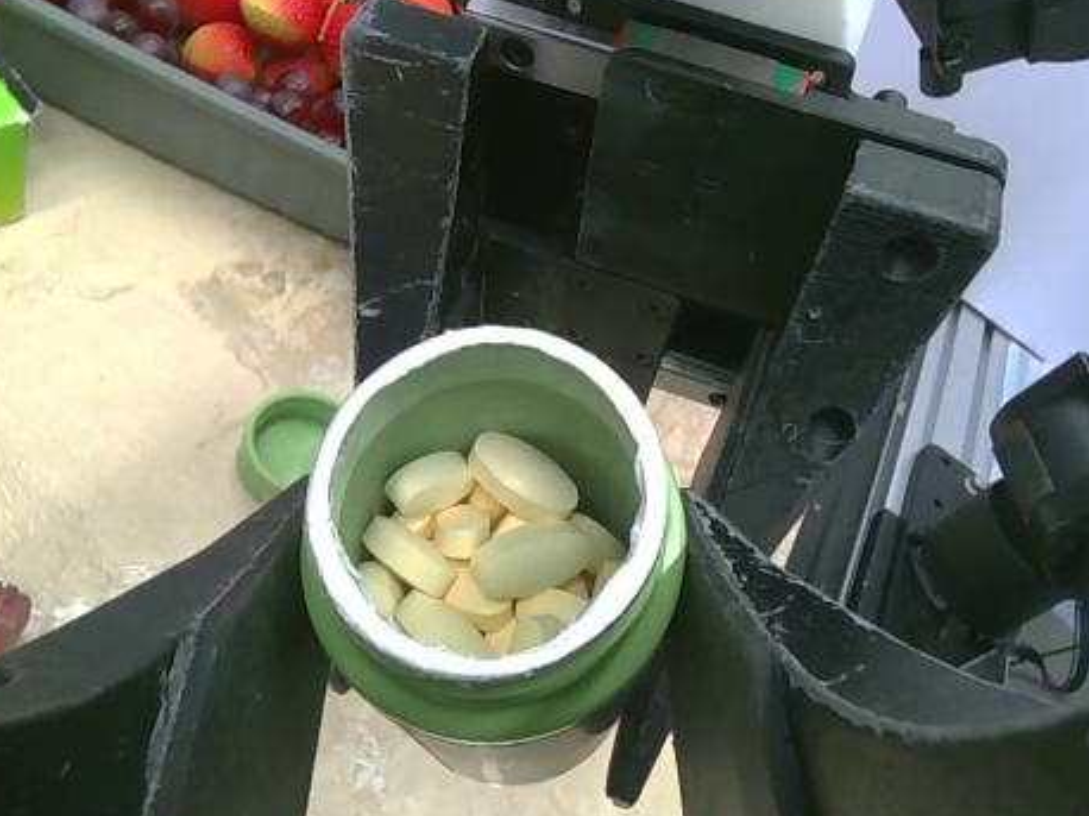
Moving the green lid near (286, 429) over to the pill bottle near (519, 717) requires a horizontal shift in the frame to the right.
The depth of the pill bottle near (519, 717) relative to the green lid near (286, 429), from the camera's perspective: closer.
